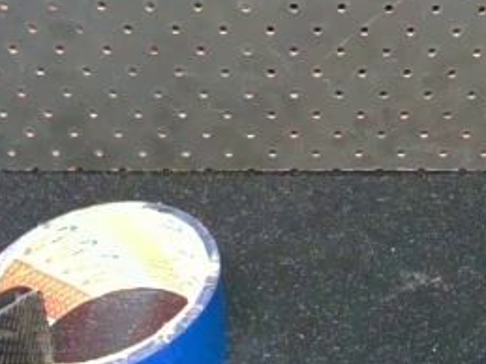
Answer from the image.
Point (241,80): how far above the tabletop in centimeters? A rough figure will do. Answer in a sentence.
Relative to the tabletop, the height of point (241,80) is 6 cm.
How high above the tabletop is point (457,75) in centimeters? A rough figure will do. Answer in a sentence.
Measured up from the tabletop, point (457,75) is at 6 cm.
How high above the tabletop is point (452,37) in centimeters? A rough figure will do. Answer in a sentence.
Relative to the tabletop, the height of point (452,37) is 9 cm.
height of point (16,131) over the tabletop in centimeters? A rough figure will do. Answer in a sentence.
Measured up from the tabletop, point (16,131) is at 3 cm.
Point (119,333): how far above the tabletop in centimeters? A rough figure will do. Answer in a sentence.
Relative to the tabletop, the height of point (119,333) is 0 cm.
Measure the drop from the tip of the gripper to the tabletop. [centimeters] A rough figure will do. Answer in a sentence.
The fingertips are 15 cm off the tabletop.
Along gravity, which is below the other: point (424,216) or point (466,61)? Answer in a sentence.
Of point (424,216) and point (466,61), point (424,216) is lower.
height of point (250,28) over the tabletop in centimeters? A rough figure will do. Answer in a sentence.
Measured up from the tabletop, point (250,28) is at 9 cm.
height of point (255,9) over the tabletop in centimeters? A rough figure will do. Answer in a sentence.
Relative to the tabletop, the height of point (255,9) is 10 cm.
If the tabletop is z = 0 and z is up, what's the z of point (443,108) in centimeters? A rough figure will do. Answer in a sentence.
Relative to the tabletop, the height of point (443,108) is 4 cm.
